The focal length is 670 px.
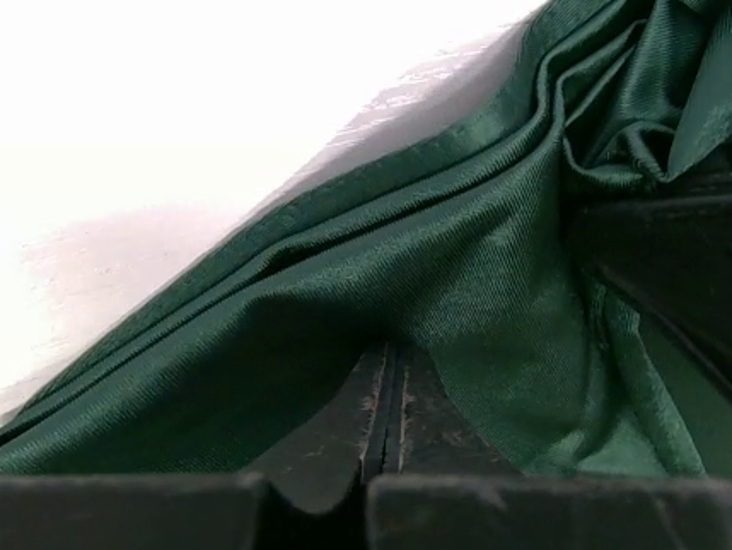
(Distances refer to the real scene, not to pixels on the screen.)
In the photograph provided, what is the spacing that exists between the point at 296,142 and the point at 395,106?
0.80 inches

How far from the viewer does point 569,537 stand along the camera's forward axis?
1.22 inches

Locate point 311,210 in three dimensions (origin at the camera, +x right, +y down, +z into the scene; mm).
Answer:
(-10, -12, 131)

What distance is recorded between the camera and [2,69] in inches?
4.28

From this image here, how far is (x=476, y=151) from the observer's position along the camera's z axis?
13.4cm

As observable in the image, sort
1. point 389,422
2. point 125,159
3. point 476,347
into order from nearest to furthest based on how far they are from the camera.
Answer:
point 389,422 → point 125,159 → point 476,347

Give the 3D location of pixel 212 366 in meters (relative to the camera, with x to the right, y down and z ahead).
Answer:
(-0.029, 0.017, 0.130)

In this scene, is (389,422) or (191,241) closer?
(389,422)

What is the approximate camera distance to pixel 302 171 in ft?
0.425

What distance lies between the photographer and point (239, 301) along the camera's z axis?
127 mm

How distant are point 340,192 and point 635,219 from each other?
0.059 meters

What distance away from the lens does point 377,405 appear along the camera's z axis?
104 mm

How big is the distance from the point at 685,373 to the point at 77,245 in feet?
0.495

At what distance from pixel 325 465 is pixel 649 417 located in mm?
127

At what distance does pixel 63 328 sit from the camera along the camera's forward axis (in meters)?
0.128

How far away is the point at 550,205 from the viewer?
5.47 inches

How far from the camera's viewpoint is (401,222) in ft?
0.432

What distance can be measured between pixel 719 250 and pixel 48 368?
12.9 centimetres

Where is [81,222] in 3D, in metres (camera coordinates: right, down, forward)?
(-0.050, -0.009, 0.121)

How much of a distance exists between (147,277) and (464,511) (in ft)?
0.352

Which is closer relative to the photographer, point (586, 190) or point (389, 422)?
point (389, 422)

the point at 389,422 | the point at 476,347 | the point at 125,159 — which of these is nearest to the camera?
the point at 389,422
